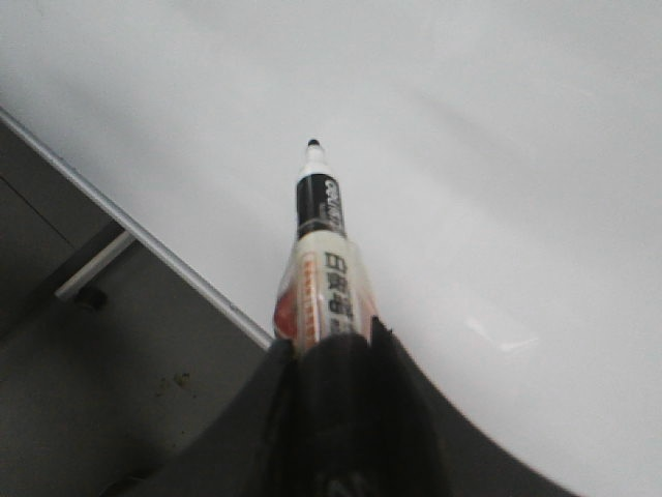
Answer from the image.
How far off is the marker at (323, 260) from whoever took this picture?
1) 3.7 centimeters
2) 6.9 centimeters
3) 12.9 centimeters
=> 3) 12.9 centimeters
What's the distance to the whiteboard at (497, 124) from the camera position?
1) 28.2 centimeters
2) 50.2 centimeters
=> 1) 28.2 centimeters
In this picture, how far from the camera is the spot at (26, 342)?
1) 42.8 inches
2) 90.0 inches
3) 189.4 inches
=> 1) 42.8 inches
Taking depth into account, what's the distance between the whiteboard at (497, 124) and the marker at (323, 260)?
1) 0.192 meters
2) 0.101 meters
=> 1) 0.192 meters
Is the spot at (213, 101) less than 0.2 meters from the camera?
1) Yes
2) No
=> 2) No
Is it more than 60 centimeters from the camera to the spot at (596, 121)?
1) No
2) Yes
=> 1) No
